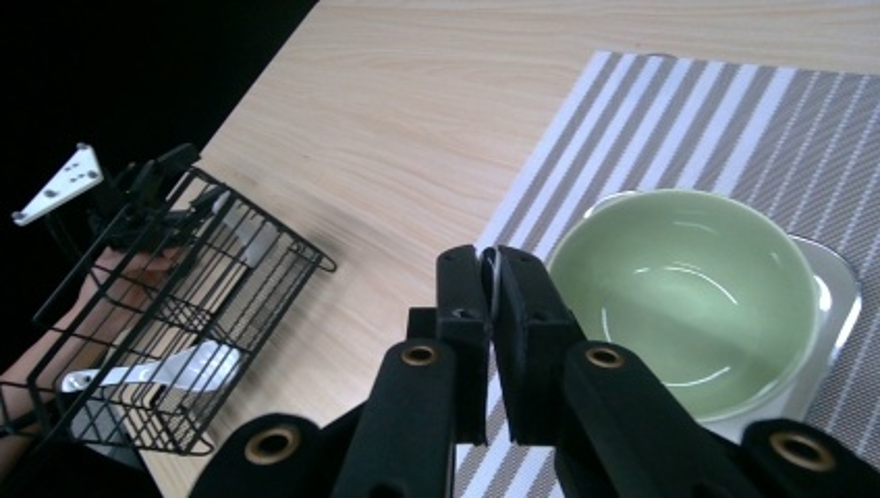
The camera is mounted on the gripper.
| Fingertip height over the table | 206 mm |
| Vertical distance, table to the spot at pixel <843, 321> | 15 mm |
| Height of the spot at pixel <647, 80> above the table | 0 mm |
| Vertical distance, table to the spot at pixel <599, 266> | 43 mm |
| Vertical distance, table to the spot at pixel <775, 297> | 45 mm |
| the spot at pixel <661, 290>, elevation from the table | 17 mm |
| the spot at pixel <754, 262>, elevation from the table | 45 mm |
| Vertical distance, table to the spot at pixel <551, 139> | 0 mm |
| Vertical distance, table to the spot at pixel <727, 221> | 58 mm |
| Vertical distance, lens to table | 301 mm |
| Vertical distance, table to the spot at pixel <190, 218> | 73 mm |
